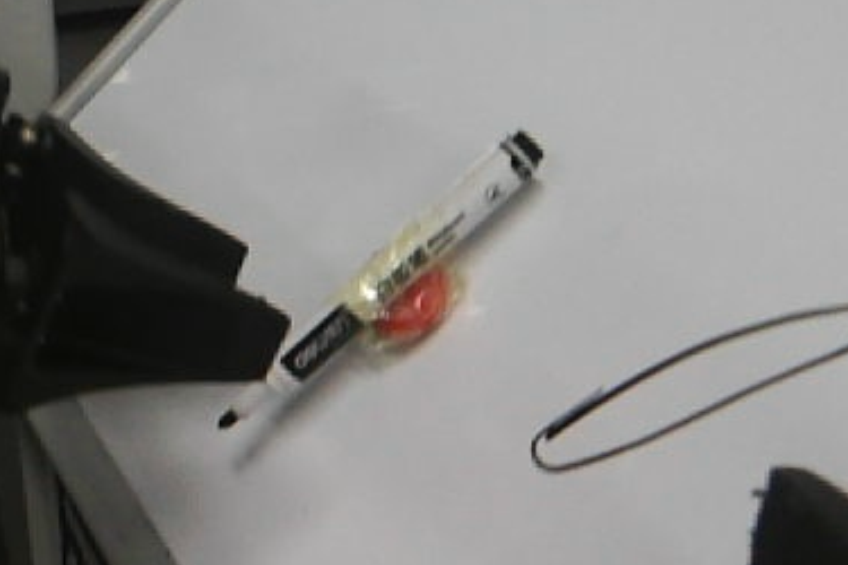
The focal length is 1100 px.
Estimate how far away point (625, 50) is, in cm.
38.0
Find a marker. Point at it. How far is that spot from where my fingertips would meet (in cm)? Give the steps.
Where the fingertips would meet: pixel (400, 552), depth ≈ 11.7 cm
Marker: pixel (512, 161), depth ≈ 35.4 cm
Ahead = object depth − fingertip depth = 35.4 − 11.7 = 23.7 cm
Right of the fingertips ≈ 3.7 cm
Down from the fingertips ≈ -6.1 cm
Straight-line distance = √(ahead² + right² + down²) = √(23.7² + 3.7² + (-6.1)²) = 24.8 cm
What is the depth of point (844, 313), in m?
0.293
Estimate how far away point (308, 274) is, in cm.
40.7
